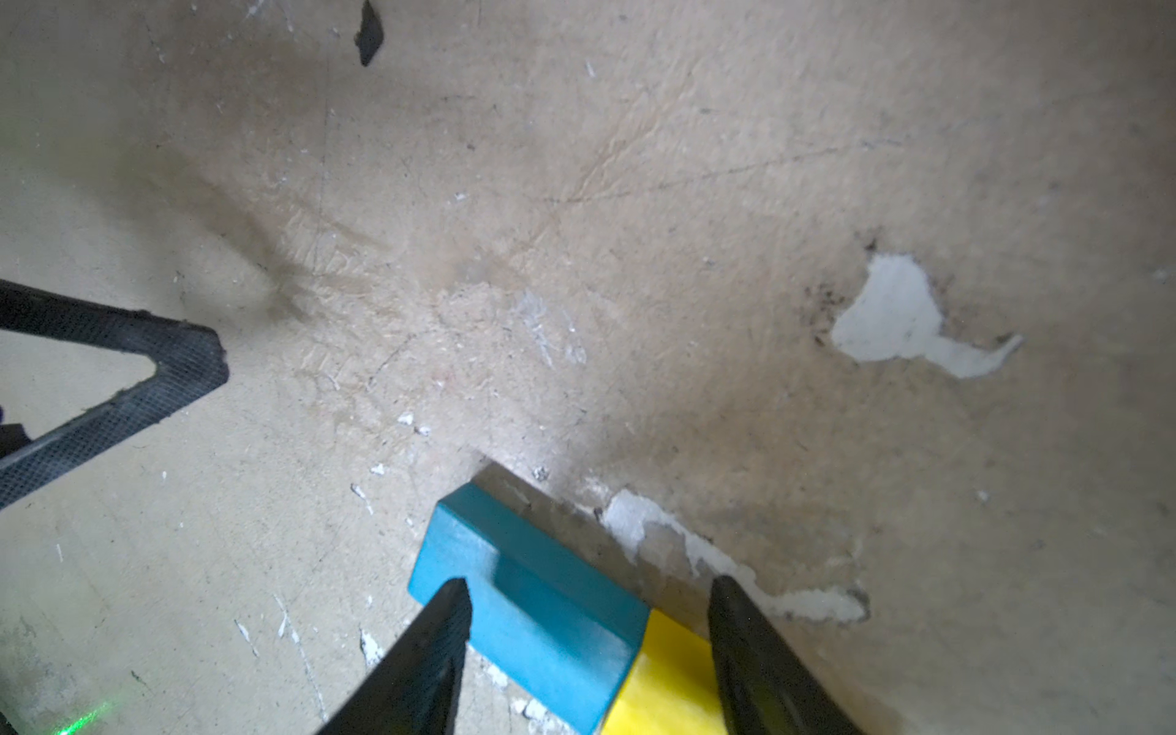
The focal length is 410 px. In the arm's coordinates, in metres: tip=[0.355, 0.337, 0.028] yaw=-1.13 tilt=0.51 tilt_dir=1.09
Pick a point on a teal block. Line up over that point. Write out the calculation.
Teal block: at (509, 559)
Where the gripper would land: (593, 589)
Error right in the image ≈ -0.021 m
Error up in the image ≈ 0.005 m
Image right, in the arm's axes = (cos(yaw), sin(yaw)) = (cos(-1.13), sin(-1.13)) = (0.427, -0.904)
Image up, in the arm's axes = (-sin(yaw), cos(yaw)) = (0.904, 0.427)
Move = error right · image right + error up · image up = -0.021 · (0.427, -0.904) + 0.005 · (0.904, 0.427) = (-0.004, 0.021) m
Target = tip + move = (0.355, 0.337) + (-0.004, 0.021) = (0.351, 0.358) m
Length of the move = √((-0.004)² + 0.021²) = 0.021 m
Lined up to begin with (within 0.02 m)? 0.021 ≥ 0.02, so no
